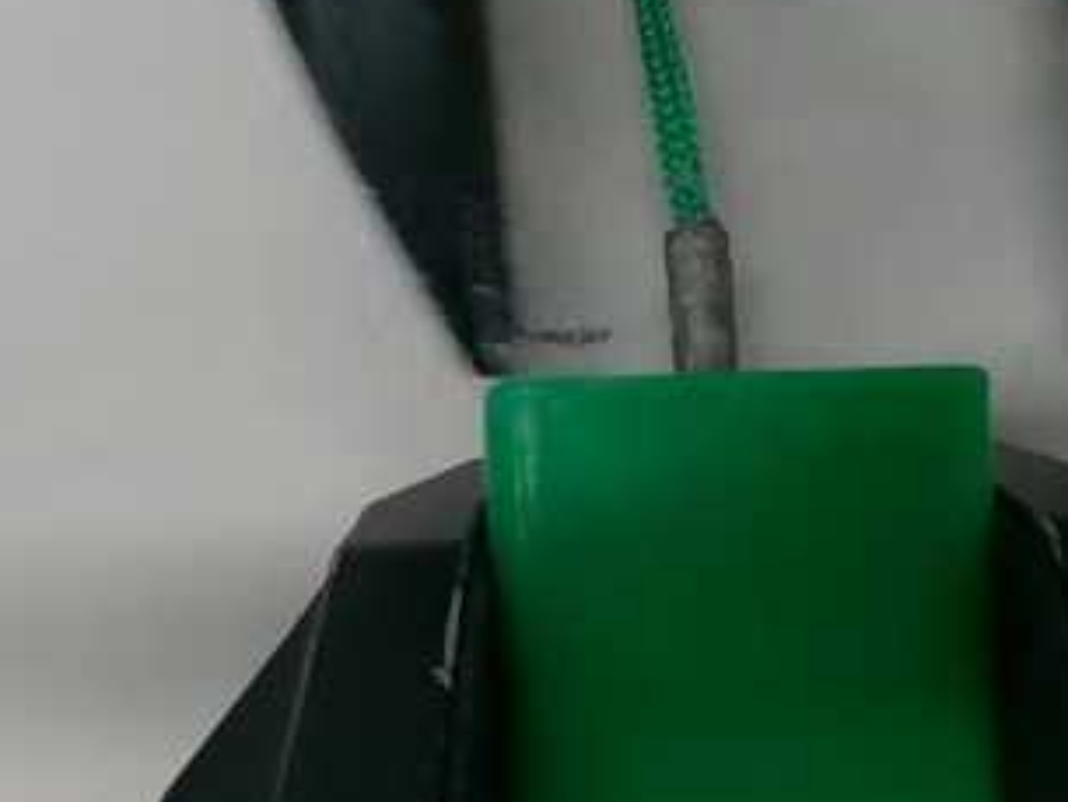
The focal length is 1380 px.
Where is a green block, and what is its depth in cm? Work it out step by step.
Pixel: (737, 558)
Edge pixels: (506, 638), (985, 624)
Span in the image = sqrt((985 - 506)^2 + (638 - 624)^2) = 479 px
True span ≈ 2.7 cm
Distance from the camera = focal length * true span / span in the image = 1380 * 2.7 / 479 = 7.8 cm
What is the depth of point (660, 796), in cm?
7.5
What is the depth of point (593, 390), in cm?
7.8
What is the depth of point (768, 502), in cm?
7.7
